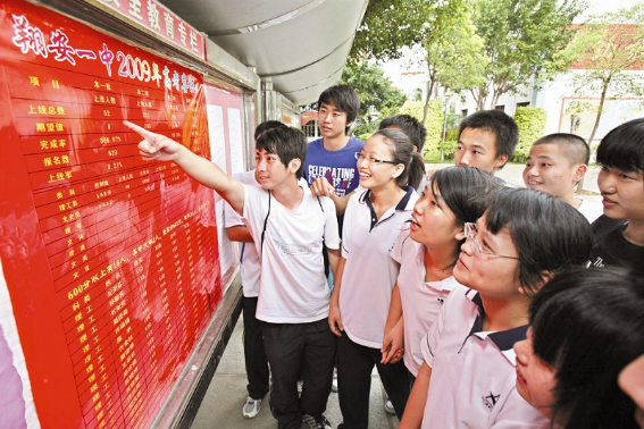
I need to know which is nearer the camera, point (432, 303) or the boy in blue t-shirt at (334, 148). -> Of point (432, 303) and the boy in blue t-shirt at (334, 148), the shallower in depth is point (432, 303).
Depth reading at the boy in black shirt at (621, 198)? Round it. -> The camera sees the boy in black shirt at (621, 198) at a depth of 4 feet.
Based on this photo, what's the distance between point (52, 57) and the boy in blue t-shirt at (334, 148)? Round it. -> The vector from point (52, 57) to the boy in blue t-shirt at (334, 148) has a length of 5 feet.
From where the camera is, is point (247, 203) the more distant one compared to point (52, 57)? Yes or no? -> yes
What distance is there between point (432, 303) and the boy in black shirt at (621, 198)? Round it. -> Point (432, 303) and the boy in black shirt at (621, 198) sit about 2 feet from each other.
